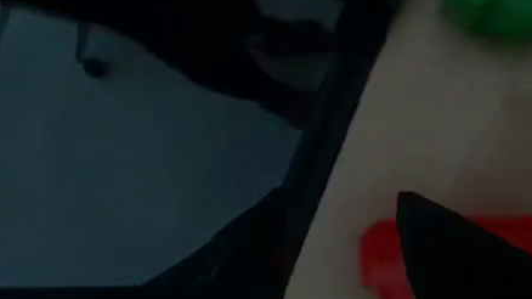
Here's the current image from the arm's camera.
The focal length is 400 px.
Prompt: Left or right: which lateral move takes the gripper away from the small red block at (380, 270)?
A: right
B: left
Response: B

Prompt: Which vertical image direction gets the gripper out of the way of the small red block at (380, 270)?
A: up
B: down
Response: A

